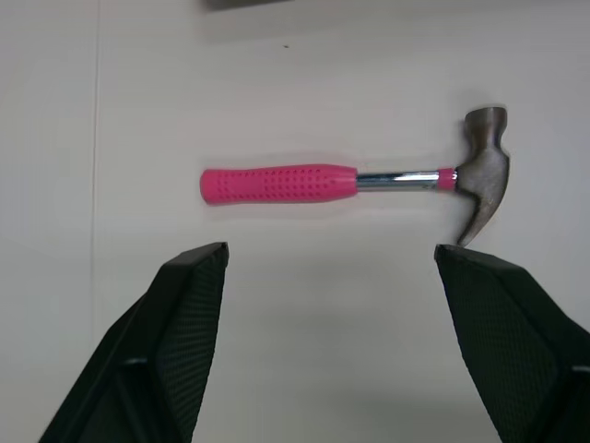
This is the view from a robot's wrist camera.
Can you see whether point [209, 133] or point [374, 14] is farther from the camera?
point [209, 133]
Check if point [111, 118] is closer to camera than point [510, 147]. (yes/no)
no
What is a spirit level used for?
A spirit level is used to check whether a surface is perfectly horizontal or vertical.
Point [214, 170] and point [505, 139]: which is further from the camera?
point [214, 170]
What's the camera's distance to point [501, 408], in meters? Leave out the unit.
0.071
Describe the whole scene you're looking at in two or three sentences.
I'm looking at a plain white surface with a pink-handled claw hammer lying on its side, its metal head to the right. My two dark gripper fingers reach in from the lower corners, and they aren't holding anything. Part of something dark shows at the top edge, and a thin line runs down the left side of the surface.
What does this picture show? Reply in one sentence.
A claw hammer with a pink handle lies on a white surface in front of my two dark gripper fingers.
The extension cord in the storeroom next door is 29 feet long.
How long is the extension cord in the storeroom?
The extension cord is 29 feet long.
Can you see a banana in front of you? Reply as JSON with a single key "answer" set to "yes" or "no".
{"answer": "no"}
